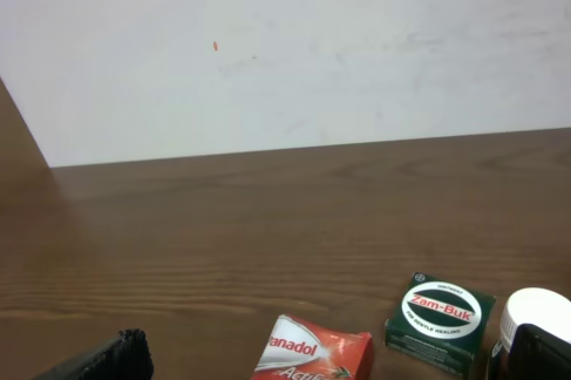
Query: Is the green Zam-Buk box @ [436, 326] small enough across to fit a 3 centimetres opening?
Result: No
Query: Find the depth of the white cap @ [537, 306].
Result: About 16.7 centimetres
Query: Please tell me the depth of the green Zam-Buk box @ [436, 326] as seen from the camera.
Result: About 26.5 centimetres
